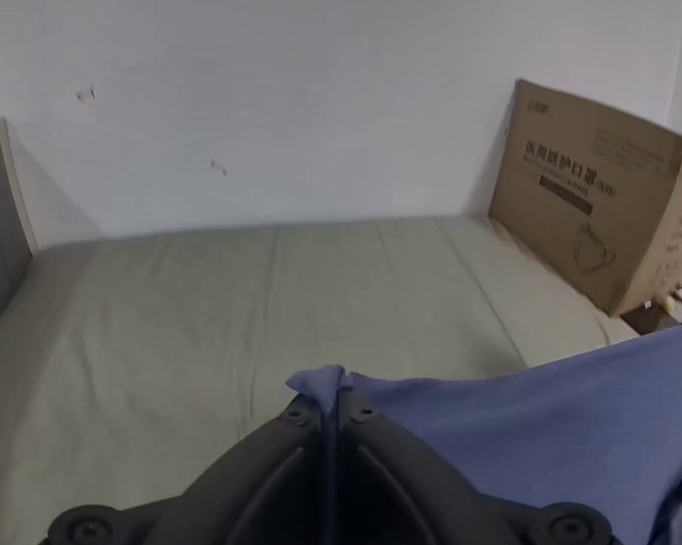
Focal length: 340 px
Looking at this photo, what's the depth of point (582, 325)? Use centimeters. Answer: 67.7 cm.
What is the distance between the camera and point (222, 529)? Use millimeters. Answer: 49 mm.
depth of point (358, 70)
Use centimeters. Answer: 77.0 cm.
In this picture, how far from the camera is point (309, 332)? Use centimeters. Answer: 59.9 cm.
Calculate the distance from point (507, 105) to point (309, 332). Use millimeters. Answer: 955 mm.
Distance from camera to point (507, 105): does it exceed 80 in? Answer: Nope.
